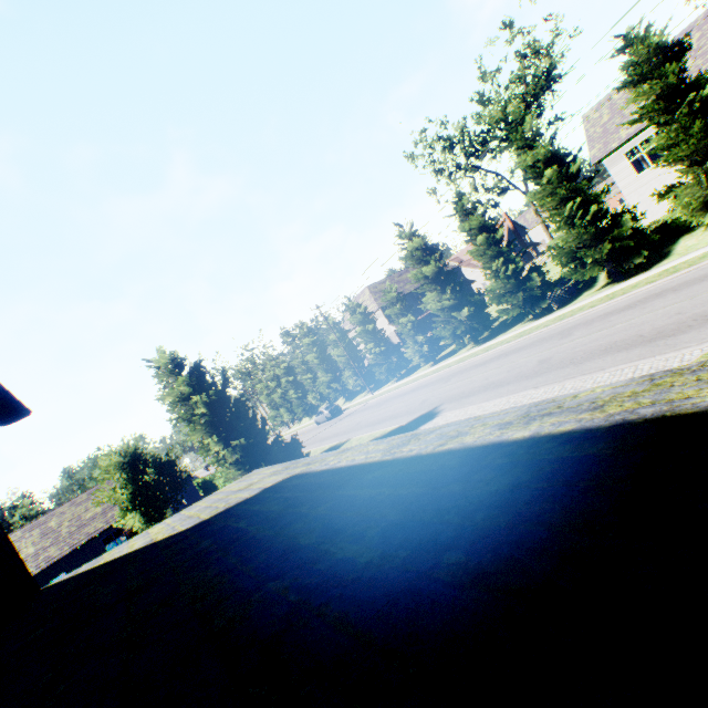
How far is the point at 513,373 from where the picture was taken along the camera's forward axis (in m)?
16.3

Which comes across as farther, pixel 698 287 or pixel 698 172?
pixel 698 172

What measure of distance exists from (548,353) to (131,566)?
55.0 ft

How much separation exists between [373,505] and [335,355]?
4037 cm

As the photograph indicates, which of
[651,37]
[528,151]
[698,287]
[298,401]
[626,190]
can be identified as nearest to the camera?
[698,287]

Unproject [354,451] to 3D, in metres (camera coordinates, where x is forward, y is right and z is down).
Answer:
(6.20, 0.01, 1.71)

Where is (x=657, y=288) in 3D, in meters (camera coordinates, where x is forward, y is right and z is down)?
(15.77, 13.52, -2.93)

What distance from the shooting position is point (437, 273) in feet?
96.3

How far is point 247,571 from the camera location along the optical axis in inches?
94.0

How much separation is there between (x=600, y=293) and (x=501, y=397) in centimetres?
1197

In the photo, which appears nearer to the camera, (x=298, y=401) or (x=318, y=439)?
(x=318, y=439)

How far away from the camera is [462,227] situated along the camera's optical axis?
25.7 m

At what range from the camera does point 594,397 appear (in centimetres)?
306

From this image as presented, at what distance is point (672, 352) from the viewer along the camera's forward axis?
9.65m

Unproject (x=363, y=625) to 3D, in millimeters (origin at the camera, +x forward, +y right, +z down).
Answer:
(1284, 34, 985)

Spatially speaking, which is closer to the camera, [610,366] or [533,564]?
[533,564]

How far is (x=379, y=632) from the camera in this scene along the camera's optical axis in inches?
47.7

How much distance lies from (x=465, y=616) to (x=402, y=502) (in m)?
1.35

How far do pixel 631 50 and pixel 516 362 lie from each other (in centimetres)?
1490

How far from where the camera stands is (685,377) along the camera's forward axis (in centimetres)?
256

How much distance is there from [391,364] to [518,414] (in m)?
34.3

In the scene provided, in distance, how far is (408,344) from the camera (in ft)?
113

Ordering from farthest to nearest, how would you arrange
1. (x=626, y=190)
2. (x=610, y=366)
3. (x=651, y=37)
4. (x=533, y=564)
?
(x=626, y=190), (x=651, y=37), (x=610, y=366), (x=533, y=564)
